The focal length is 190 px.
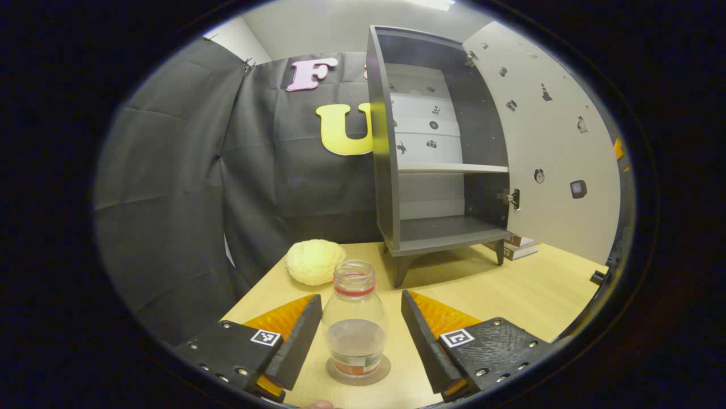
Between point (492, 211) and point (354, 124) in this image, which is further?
point (354, 124)

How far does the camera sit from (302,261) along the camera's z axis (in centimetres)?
43.8

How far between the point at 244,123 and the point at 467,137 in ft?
3.526

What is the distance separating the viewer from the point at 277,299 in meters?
0.374

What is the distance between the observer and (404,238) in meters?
0.464

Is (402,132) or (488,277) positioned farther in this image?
(402,132)

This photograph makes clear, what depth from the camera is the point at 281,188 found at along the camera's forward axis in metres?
0.770

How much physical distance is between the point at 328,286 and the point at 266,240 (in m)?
0.487

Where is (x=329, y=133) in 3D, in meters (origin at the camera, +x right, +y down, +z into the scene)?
(-0.153, -0.387, 0.765)

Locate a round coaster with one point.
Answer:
(358,380)

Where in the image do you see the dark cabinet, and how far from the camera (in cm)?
(437, 159), 67.0 cm

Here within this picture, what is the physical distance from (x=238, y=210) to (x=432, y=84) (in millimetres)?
1147

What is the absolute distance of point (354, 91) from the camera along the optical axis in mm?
781

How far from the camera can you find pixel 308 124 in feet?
2.505

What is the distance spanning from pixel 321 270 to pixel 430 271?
13.19 inches

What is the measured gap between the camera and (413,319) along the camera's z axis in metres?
0.100

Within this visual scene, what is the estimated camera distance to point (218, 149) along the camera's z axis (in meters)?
0.649

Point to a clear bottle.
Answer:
[355, 326]

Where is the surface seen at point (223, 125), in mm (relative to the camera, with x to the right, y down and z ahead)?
(-737, -491, 647)

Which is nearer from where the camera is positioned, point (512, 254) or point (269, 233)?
point (512, 254)
